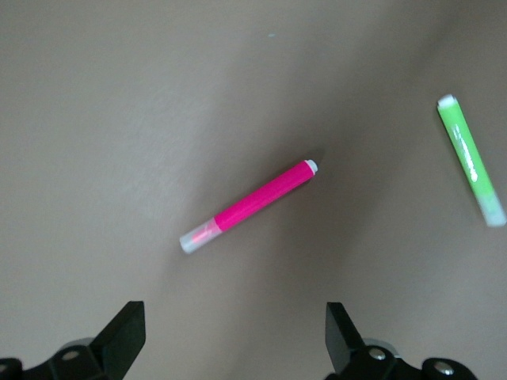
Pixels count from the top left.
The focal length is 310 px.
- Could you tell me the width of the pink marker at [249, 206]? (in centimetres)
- 1.5 cm
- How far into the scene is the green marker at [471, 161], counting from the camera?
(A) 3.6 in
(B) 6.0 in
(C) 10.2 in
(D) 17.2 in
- C
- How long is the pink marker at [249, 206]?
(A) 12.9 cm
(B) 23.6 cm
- A
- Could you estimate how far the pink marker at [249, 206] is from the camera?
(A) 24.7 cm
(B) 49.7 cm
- A
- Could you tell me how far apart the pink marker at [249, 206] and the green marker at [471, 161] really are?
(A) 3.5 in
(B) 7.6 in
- B
